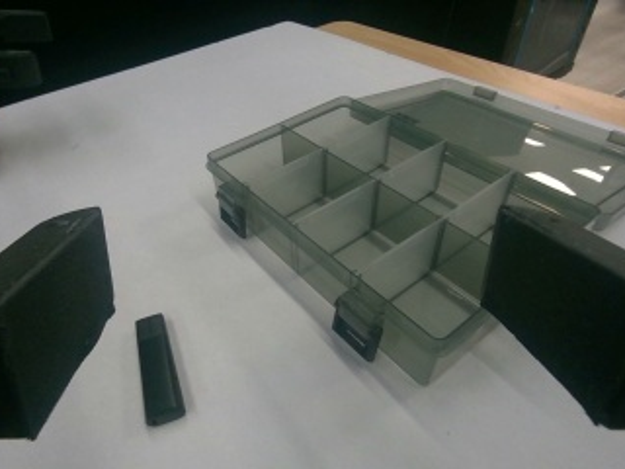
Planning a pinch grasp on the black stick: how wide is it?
About 1.7 centimeters.
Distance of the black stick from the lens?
About 20.9 centimeters.
